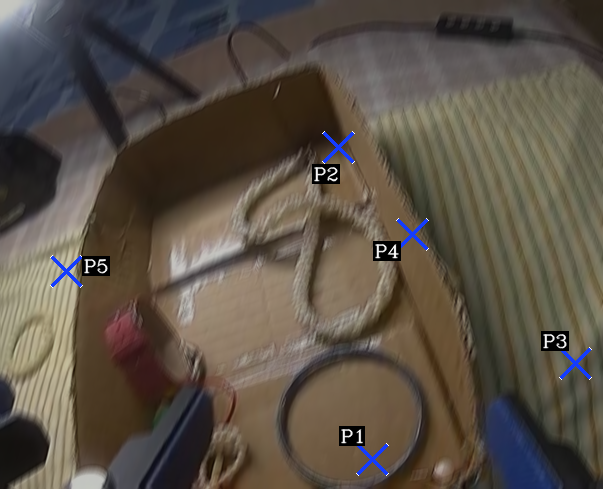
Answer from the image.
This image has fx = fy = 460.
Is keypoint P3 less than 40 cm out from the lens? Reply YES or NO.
YES

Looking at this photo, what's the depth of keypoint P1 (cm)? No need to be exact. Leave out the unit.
19

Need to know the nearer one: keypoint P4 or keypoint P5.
keypoint P4

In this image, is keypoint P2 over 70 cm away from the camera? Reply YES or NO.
NO

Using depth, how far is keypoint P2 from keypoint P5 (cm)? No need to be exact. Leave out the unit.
25

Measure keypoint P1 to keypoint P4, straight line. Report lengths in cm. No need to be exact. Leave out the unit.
10

